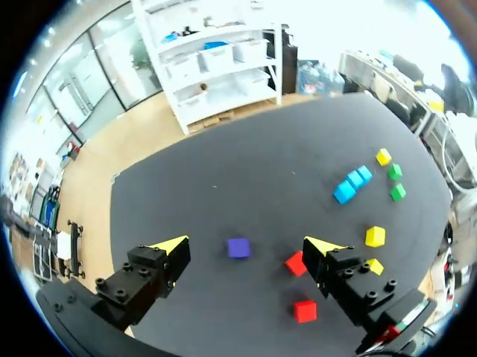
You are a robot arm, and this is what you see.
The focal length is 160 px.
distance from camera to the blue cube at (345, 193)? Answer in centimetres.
Roughly 25.8 cm from the viewpoint.
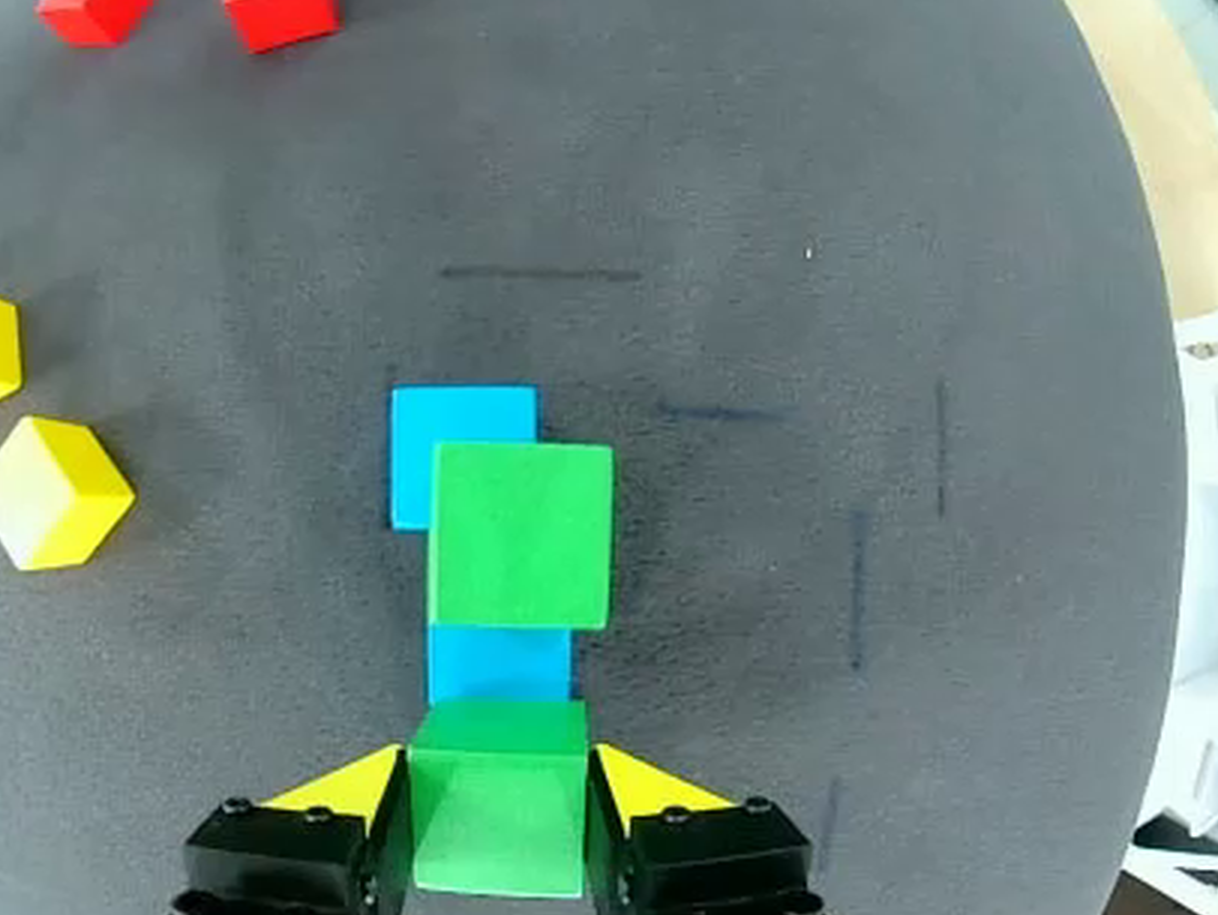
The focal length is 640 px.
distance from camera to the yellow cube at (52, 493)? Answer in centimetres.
Roughly 12.6 cm from the viewpoint.
